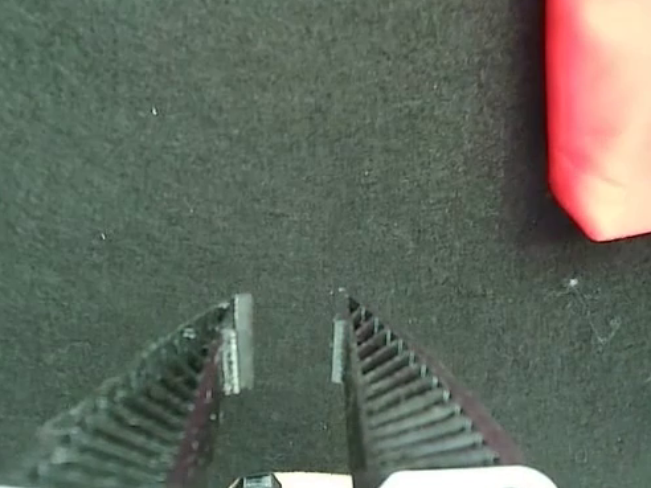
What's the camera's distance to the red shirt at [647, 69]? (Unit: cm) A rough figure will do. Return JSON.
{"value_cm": 17}
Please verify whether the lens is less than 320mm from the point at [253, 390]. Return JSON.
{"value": true}
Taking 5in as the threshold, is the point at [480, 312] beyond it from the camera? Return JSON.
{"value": true}
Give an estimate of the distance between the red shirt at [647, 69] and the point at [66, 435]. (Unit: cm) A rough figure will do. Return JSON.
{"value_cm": 17}
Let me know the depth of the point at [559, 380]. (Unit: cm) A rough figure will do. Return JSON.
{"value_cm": 23}
